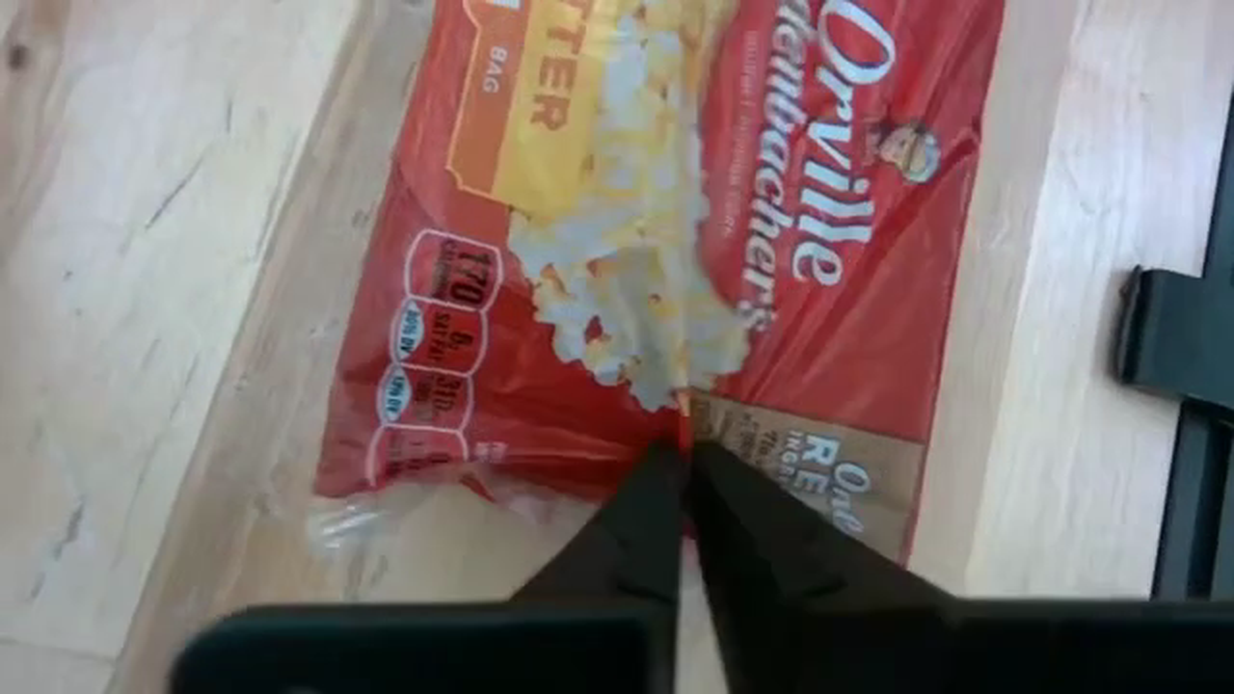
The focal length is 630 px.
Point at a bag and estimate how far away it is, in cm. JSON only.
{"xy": [662, 261], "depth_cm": 9.5}
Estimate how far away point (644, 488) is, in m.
0.085
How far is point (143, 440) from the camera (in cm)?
9.3
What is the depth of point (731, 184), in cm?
9.7
